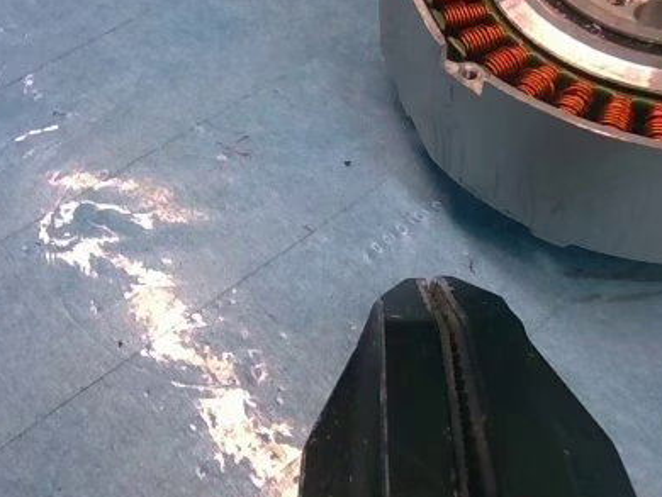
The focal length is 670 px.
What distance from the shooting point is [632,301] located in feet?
0.351

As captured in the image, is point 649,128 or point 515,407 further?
point 649,128

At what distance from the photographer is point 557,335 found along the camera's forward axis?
10.4 cm

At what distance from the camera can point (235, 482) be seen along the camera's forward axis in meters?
0.095

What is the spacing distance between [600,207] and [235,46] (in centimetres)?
8.3

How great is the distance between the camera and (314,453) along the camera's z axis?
0.071 m

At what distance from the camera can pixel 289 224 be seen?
0.117 meters

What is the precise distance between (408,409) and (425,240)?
0.169ft

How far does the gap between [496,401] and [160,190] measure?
0.076 metres

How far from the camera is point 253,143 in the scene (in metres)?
0.126

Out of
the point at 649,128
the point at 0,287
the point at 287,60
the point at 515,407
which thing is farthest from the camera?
the point at 287,60

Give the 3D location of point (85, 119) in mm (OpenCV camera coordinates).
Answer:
(-48, -25, 131)

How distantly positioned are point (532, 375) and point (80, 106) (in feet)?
0.335

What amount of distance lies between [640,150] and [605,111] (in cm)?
1.6

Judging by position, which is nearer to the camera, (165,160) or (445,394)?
(445,394)

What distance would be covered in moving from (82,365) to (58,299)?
0.013m

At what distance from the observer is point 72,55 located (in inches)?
5.54

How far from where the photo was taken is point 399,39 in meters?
0.108

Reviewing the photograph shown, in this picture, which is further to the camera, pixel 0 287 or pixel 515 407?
pixel 0 287

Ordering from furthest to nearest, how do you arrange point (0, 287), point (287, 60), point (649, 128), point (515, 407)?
1. point (287, 60)
2. point (0, 287)
3. point (649, 128)
4. point (515, 407)

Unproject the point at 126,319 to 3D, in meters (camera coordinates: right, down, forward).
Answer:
(-0.033, 0.011, 0.109)

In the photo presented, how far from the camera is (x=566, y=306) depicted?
0.107 metres

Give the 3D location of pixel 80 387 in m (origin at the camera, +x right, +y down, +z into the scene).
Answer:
(-0.038, 0.021, 0.103)
